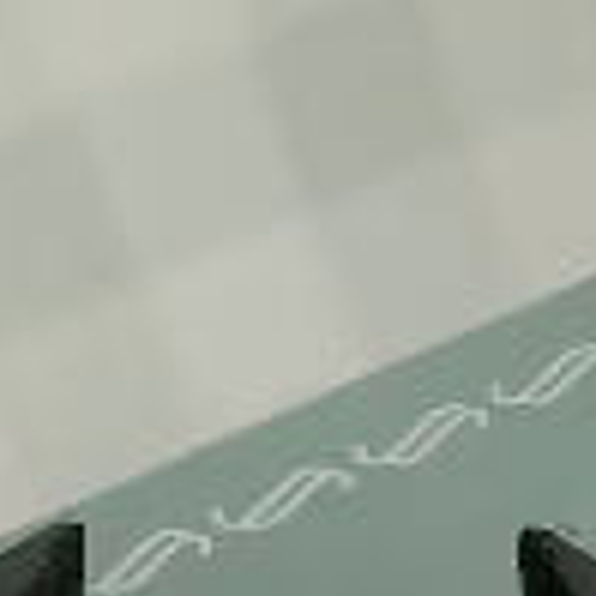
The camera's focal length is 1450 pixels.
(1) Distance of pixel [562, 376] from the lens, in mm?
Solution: About 338 mm
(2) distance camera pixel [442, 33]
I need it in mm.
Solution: About 320 mm
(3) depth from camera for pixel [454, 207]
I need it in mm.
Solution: About 326 mm
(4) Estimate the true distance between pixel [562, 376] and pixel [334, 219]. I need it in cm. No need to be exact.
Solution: About 7 cm
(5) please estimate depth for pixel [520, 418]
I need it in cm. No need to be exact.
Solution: About 34 cm
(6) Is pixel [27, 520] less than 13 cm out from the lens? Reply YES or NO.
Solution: NO
